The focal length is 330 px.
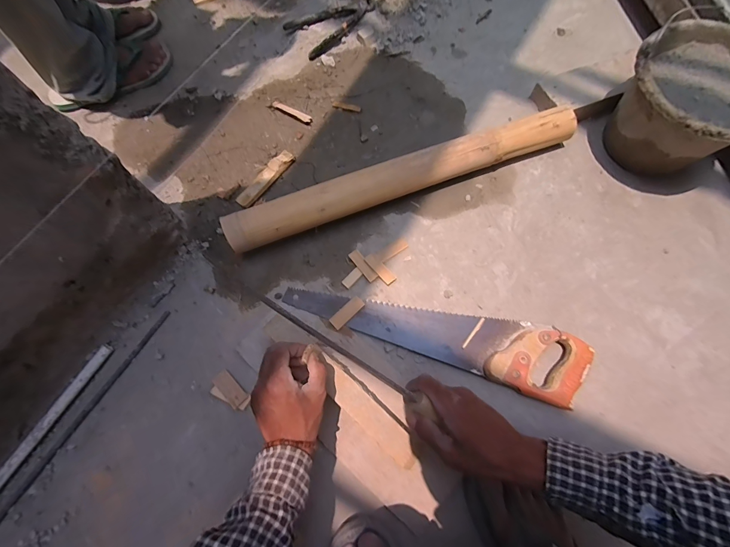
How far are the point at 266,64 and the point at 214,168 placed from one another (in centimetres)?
28.7

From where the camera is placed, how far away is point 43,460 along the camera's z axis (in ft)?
1.616

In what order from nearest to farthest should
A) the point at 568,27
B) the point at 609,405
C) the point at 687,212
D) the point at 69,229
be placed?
the point at 69,229 < the point at 609,405 < the point at 687,212 < the point at 568,27

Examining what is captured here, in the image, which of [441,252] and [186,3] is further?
[186,3]

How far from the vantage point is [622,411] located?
1.695 ft

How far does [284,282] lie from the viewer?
589 mm

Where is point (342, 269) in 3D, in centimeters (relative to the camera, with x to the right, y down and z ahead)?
(-4.1, -0.8, 59.9)

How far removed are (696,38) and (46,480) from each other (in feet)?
4.135

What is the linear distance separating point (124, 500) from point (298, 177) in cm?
58.9

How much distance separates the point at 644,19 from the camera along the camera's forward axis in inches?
30.64

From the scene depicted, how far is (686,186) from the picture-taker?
67.3 cm

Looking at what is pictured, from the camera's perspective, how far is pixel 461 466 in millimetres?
349

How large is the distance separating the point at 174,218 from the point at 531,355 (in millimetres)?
618

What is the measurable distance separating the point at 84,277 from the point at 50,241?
0.080 metres

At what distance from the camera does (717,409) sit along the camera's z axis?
0.510 m

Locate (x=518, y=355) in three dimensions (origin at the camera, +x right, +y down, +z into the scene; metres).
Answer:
(0.241, 0.128, 0.524)

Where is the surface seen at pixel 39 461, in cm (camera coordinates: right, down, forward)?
(-48.0, 27.7, 49.1)

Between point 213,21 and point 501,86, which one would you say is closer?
point 501,86

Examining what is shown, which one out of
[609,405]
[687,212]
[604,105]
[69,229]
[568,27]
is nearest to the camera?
[69,229]

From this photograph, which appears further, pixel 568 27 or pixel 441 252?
pixel 568 27

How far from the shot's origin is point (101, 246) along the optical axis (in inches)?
17.55

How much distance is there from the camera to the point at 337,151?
0.683m

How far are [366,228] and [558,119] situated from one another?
16.23 inches
